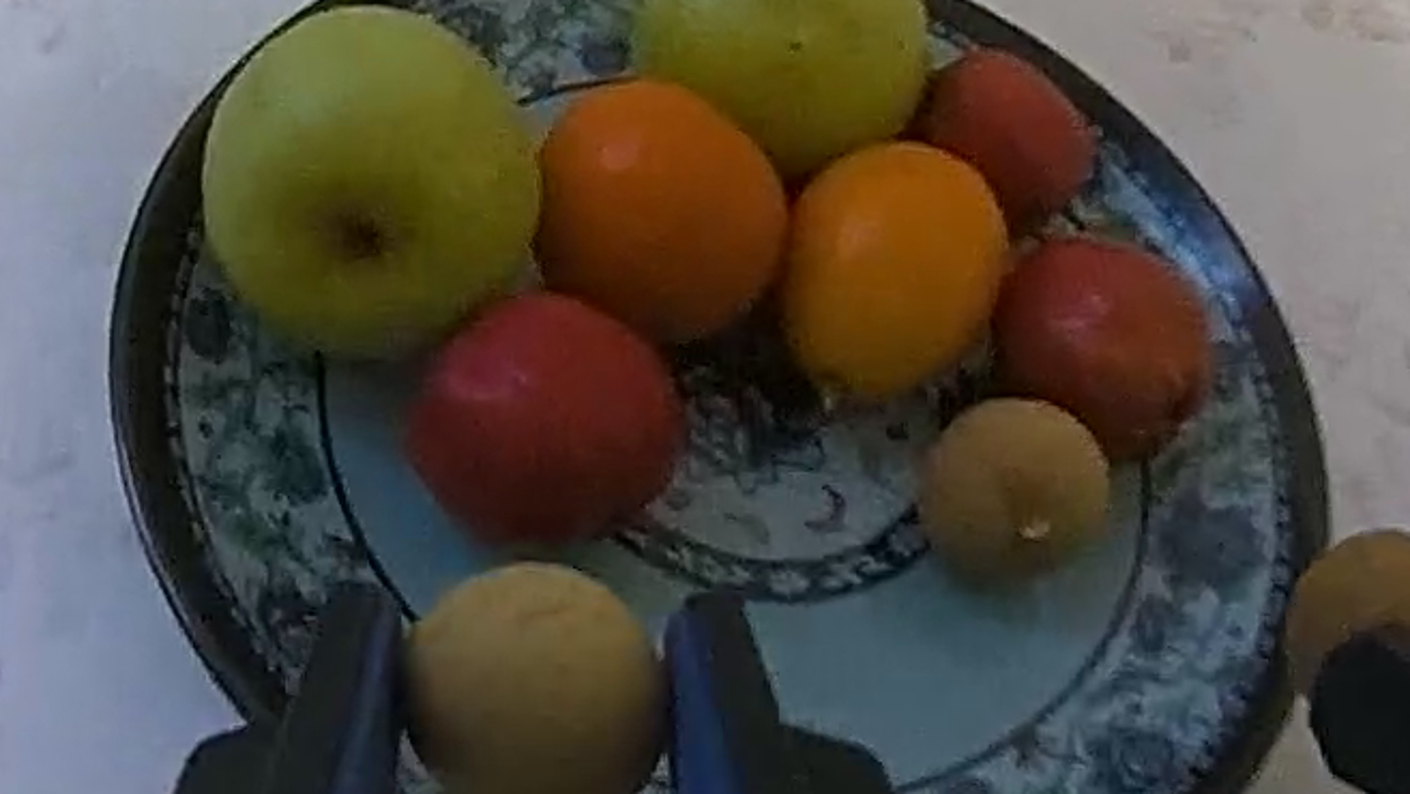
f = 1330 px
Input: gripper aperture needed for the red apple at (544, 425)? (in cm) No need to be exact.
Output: 3 cm
